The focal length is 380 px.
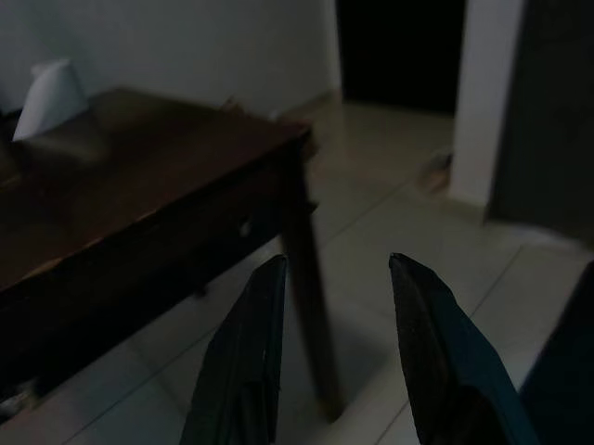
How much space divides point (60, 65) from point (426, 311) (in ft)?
2.700

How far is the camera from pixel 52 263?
1.008ft

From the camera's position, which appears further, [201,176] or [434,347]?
[201,176]

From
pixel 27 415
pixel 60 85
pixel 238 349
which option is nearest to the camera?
pixel 238 349

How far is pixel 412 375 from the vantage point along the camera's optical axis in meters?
0.087

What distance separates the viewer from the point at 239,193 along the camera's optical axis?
1.379 feet

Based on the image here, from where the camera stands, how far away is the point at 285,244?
520mm

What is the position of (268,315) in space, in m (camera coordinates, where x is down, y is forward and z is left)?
(0.021, 0.082, 0.006)

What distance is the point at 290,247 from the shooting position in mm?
520

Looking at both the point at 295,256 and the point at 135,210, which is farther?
the point at 295,256

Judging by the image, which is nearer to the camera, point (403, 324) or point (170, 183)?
point (403, 324)

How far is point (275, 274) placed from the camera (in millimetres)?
96

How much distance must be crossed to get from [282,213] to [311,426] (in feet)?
1.862

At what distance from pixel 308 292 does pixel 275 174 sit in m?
0.209

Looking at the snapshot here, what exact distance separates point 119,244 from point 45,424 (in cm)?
87.9

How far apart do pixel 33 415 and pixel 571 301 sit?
1380 millimetres

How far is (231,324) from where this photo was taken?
83 mm

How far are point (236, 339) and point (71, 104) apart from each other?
794mm

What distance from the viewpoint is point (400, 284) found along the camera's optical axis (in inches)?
3.83

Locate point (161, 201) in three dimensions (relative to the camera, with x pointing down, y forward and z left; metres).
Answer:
(-0.015, 0.367, 0.131)

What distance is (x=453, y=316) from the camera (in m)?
0.078

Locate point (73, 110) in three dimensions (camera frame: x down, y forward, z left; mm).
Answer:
(-201, 718, 422)

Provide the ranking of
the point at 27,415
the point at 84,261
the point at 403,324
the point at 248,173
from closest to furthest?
the point at 403,324 → the point at 84,261 → the point at 248,173 → the point at 27,415
